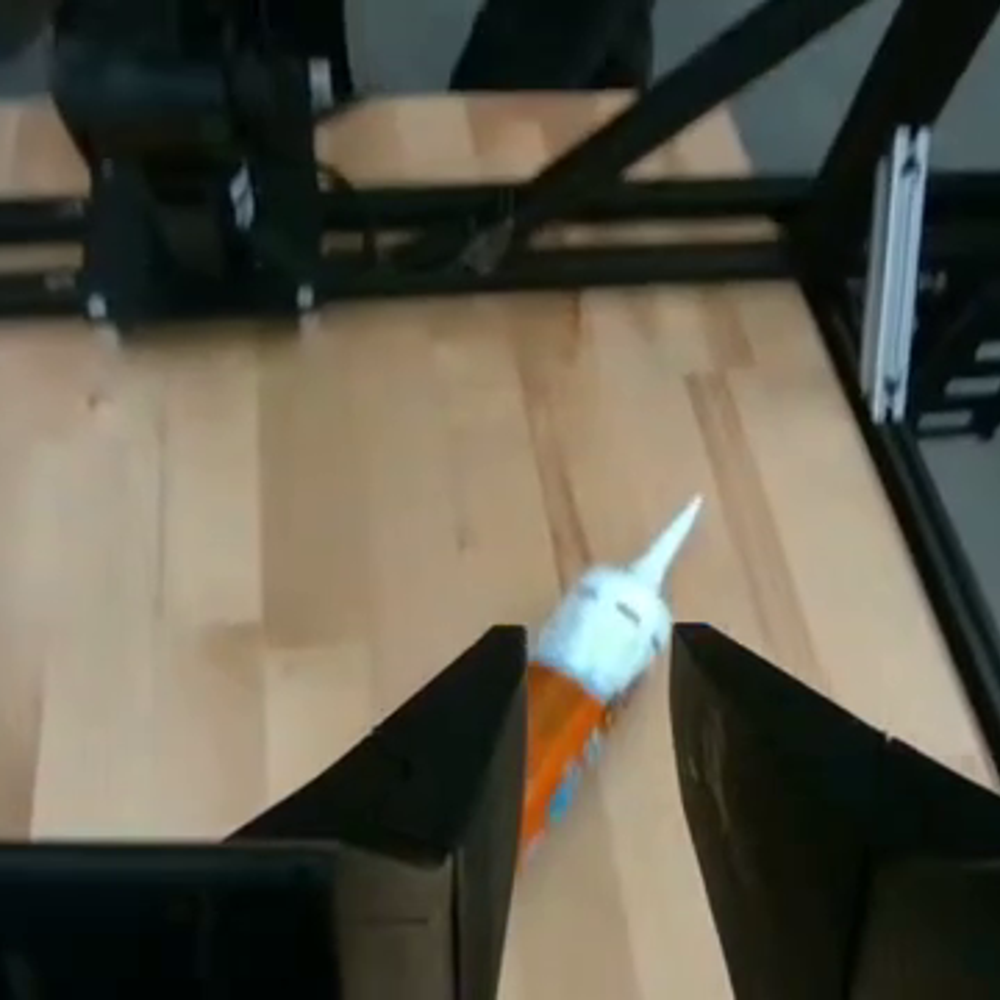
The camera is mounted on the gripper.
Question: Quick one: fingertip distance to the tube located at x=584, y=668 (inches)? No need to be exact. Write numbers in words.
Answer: eleven inches

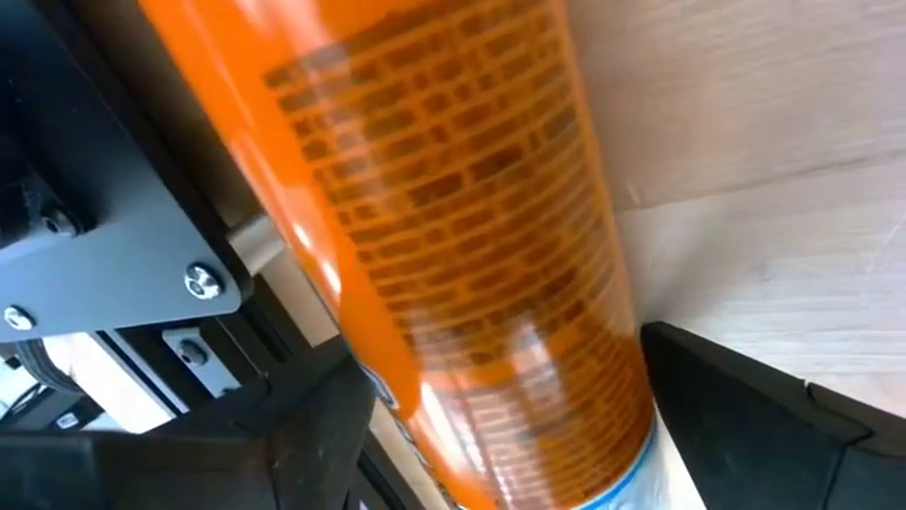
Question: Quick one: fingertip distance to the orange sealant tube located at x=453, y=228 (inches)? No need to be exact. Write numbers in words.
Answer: two inches

